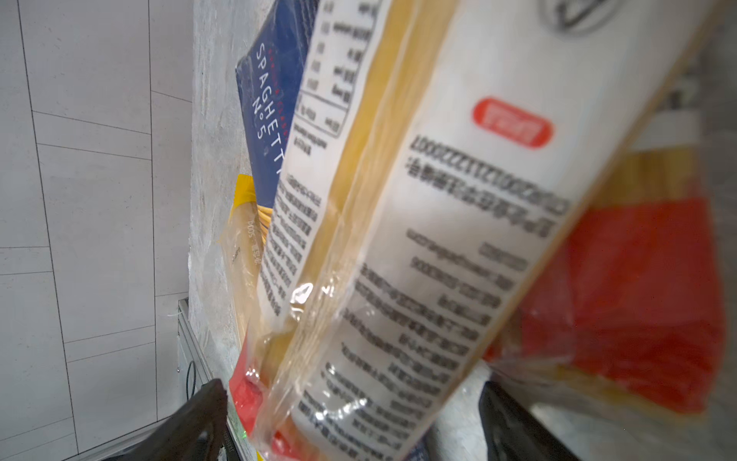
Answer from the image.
- point 193,433 distance to camera: 7.4 cm
- point 60,399 distance to camera: 46.2 cm
- point 197,78 distance to camera: 37.7 cm
- point 55,149 distance to camera: 37.1 cm
- point 199,431 distance to camera: 7.6 cm
